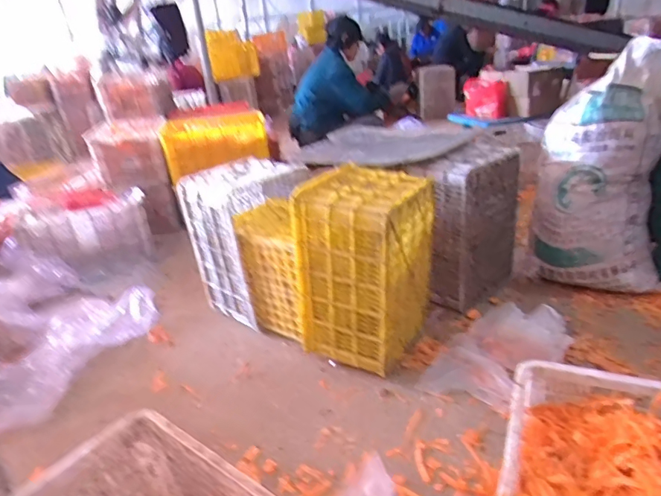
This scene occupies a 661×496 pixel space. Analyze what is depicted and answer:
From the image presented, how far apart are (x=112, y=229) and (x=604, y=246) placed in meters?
1.920

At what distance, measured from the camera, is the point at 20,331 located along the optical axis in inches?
64.13

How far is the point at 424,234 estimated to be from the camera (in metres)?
1.333

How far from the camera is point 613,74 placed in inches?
54.11

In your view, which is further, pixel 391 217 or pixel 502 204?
pixel 502 204

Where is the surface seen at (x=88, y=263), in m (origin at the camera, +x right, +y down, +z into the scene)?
(-1.024, 0.066, 2.016)

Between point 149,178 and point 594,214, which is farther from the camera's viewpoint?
point 149,178

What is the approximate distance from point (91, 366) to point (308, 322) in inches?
27.21

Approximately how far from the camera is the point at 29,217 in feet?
7.053

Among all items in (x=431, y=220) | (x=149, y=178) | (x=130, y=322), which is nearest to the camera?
(x=431, y=220)

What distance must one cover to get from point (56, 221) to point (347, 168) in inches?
52.32

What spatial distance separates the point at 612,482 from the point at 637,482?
0.034m

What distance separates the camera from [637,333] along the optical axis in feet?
4.332

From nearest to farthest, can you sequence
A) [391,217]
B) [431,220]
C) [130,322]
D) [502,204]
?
[391,217]
[431,220]
[502,204]
[130,322]

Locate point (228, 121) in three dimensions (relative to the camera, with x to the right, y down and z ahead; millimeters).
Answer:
(-514, -635, 2401)

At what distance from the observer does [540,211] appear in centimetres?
156.9

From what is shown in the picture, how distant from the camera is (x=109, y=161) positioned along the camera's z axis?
232.8cm

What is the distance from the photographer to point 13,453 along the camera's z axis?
1188 mm

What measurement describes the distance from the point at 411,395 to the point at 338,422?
205 millimetres

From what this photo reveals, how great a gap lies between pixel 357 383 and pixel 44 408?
861mm

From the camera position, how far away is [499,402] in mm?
1150

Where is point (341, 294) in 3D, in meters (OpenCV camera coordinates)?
(0.030, 0.124, 1.232)

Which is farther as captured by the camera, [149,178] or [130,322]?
[149,178]
